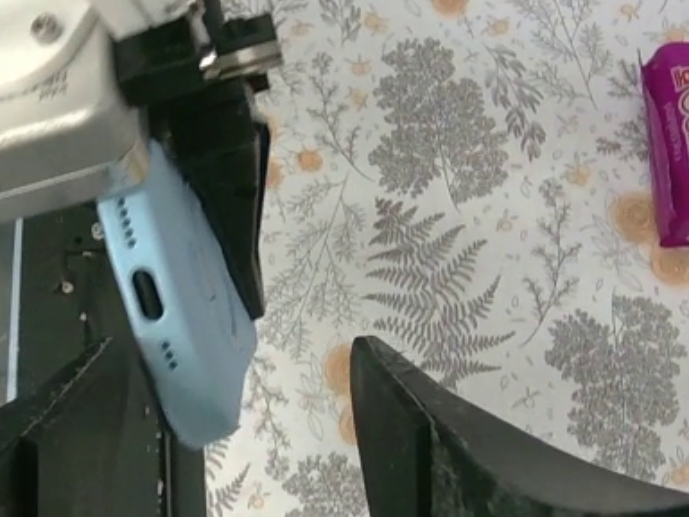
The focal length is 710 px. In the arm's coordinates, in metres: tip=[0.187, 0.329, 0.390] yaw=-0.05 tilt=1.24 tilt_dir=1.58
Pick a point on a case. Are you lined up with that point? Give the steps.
Case: at (182, 313)
Spot straight below the gripper: (341, 481)
Gap right in the image: about -0.011 m
Gap up in the image: about 0.010 m
Image right, in the arm's axes = (cos(yaw), sin(yaw)) = (cos(-0.05), sin(-0.05)) = (0.999, -0.050)
Image up, in the arm's axes = (-sin(yaw), cos(yaw)) = (0.050, 0.999)
Move = gap right * image right + gap up * image up = -0.011 * (0.999, -0.050) + 0.010 * (0.050, 0.999) = (-0.010, 0.011) m
Target = tip + move = (0.187, 0.329) + (-0.010, 0.011) = (0.177, 0.340) m
Length of the move = sqrt((-0.010)^2 + 0.011^2) = 0.015 m
Lined up (within 0.02 m)? 0.015 < 0.02, so yes
